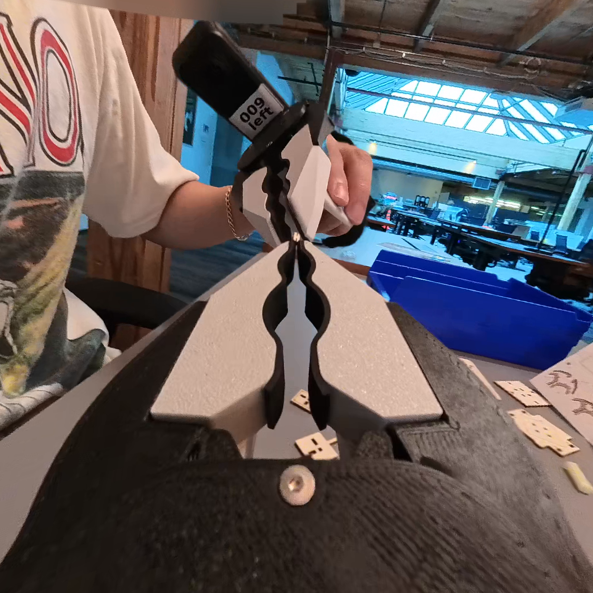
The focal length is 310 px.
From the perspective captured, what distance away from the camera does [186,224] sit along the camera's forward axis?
39.7 cm

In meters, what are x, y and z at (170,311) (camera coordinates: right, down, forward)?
(-0.195, 0.018, 0.482)

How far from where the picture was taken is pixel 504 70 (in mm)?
4018

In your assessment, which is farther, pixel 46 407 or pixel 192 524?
pixel 46 407

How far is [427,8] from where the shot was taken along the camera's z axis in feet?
11.734

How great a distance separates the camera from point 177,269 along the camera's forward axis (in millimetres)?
2547

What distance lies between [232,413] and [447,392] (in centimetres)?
4.7

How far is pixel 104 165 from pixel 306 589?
410 mm

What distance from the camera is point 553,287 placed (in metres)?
3.137

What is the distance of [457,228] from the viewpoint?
4.253 meters

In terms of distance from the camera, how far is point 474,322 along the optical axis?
46.8 cm

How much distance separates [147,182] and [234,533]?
40.1 centimetres

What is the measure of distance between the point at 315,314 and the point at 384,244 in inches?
53.22

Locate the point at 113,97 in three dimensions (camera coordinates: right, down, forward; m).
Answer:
(-0.189, -0.208, 0.300)

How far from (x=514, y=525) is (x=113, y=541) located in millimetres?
58

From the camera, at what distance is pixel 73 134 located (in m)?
0.245

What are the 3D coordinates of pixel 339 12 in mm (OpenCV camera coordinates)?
(567, -3767, 3719)

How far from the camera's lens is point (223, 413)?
2.62 inches
